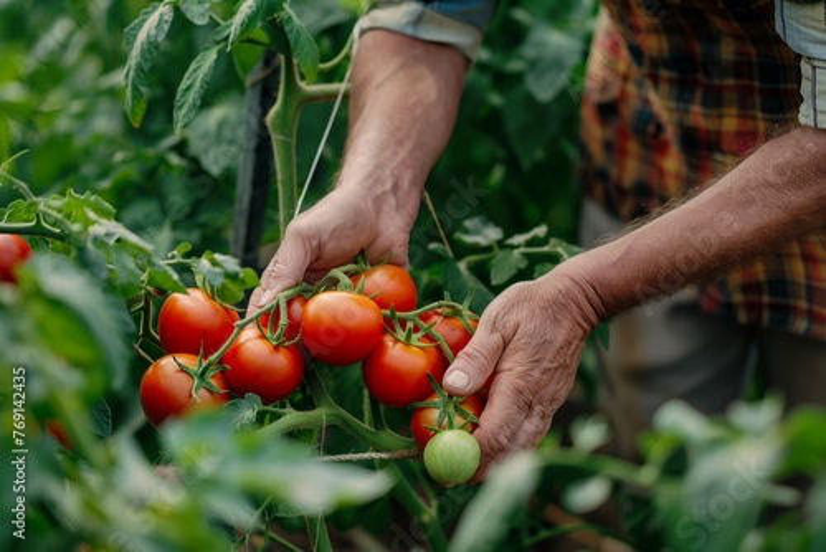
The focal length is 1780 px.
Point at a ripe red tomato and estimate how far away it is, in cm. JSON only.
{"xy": [175, 389], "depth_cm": 131.4}
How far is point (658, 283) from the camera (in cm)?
143.8
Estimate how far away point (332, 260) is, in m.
1.49
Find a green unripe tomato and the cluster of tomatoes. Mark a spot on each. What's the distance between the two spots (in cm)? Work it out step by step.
Green unripe tomato: pixel (451, 456), depth: about 131.2 cm
Cluster of tomatoes: pixel (324, 337), depth: about 133.7 cm
Offset in the image plane: about 12.8 cm
Depth offset = 133.7 - 131.2 = 2.5 cm
Straight-line distance = sqrt(offset in the image plane^2 + depth offset^2) = sqrt(12.8^2 + 2.5^2) = 13.0 cm
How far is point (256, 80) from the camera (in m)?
1.73
